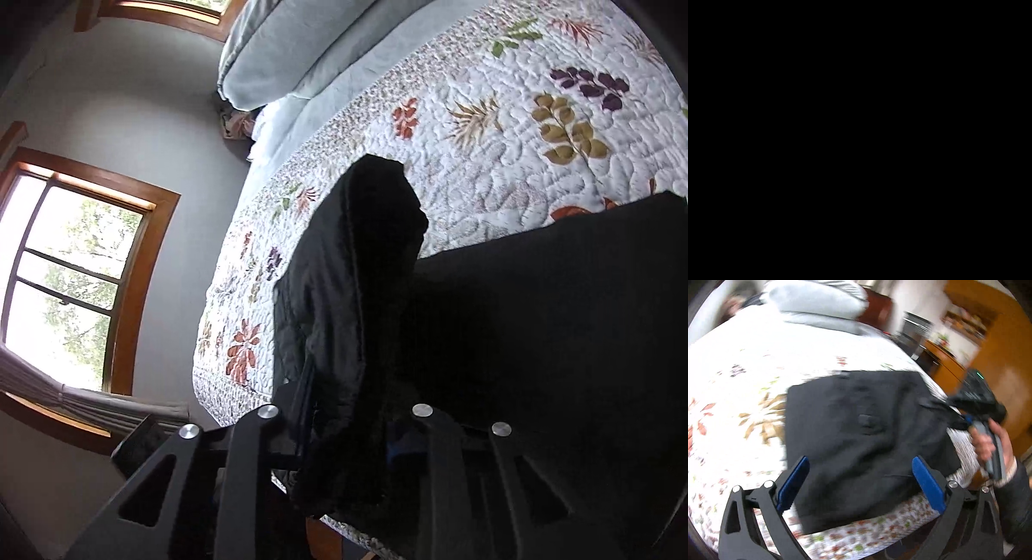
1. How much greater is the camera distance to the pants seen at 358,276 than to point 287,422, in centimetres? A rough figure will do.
From the camera, the pants seen at 358,276 is more distant than point 287,422 by 2 cm.
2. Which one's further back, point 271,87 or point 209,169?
As for point 271,87 and point 209,169, the farther away is point 209,169.
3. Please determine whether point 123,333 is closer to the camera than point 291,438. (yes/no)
no
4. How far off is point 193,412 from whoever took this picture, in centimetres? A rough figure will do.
Point 193,412 has a depth from the camera of 130 cm.
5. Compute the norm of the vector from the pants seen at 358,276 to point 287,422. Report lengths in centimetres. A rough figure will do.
The vector from the pants seen at 358,276 to point 287,422 has a length of 6 cm.
